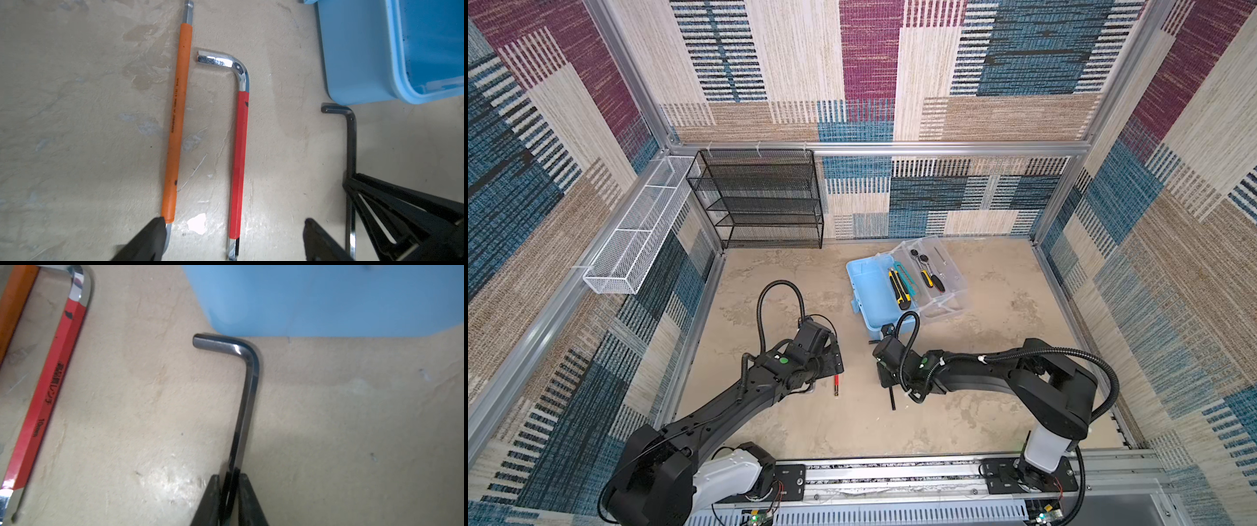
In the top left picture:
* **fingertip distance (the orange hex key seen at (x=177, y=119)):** 89 mm
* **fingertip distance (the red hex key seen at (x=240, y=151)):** 73 mm
